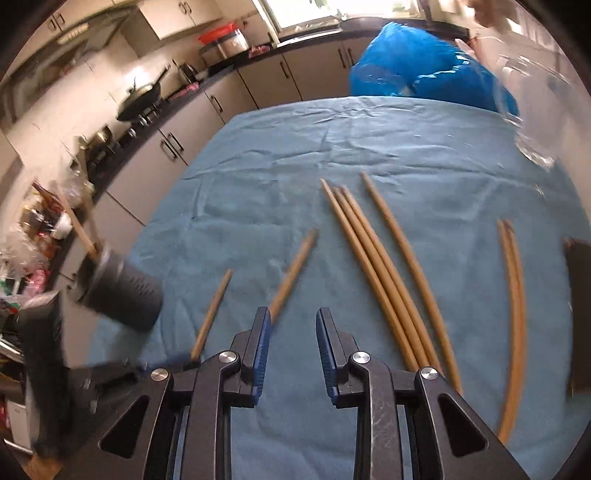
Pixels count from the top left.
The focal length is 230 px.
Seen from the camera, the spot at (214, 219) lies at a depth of 28.2 cm.
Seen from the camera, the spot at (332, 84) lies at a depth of 105.2 cm.
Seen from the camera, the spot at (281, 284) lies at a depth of 20.1 cm.
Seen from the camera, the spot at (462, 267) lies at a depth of 14.9 cm.
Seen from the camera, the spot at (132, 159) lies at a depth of 74.6 cm.
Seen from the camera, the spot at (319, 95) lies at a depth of 115.5 cm.
